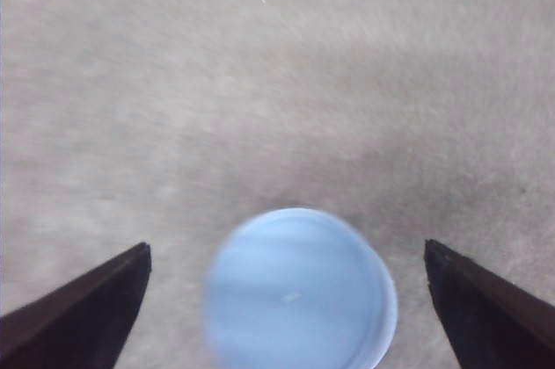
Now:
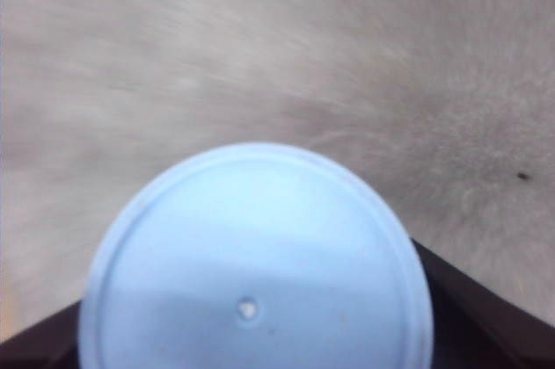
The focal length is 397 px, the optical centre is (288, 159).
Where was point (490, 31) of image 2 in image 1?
[427, 131]
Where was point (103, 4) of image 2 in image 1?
[90, 121]
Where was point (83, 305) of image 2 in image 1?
moved
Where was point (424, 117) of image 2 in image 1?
[381, 207]
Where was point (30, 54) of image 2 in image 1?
[20, 169]
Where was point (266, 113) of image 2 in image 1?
[242, 212]
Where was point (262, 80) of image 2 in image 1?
[237, 181]
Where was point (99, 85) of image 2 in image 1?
[86, 194]
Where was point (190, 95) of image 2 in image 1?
[171, 199]
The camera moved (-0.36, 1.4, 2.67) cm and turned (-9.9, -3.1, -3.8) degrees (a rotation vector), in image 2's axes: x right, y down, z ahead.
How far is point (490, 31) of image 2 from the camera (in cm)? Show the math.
Match in image 1: (427, 131)
Lens distortion: small
Corrected for the turn = (427, 131) rotated by (9.9, 3.1, 3.8) degrees = (460, 70)
Parallax in y = 70 − 31 = 39 px
Pixels from centre = 70 − 159 = -89 px
Depth = (focal length × move down − pixels from centre × move ahead) ÷ parallax = (397 × 1.4 − (-89) × 2.67) ÷ 39 = (555.8 − (-237.63)) ÷ 39 = 793.43 ÷ 39 = 20.3 cm
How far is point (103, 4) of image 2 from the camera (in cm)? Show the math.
Match in image 1: (90, 121)
Lens distortion: small
Corrected for the turn = (90, 121) rotated by (9.9, 3.1, 3.8) degrees = (115, 39)
Parallax in y = 39 − 4 = 35 px
Pixels from centre = 39 − 159 = -120 px
Depth = (focal length × move down − pixels from centre × move ahead) ÷ parallax = (397 × 1.4 − (-120) × 2.67) ÷ 35 = (555.8 − (-320.4)) ÷ 35 = 876.2 ÷ 35 = 25.0 cm
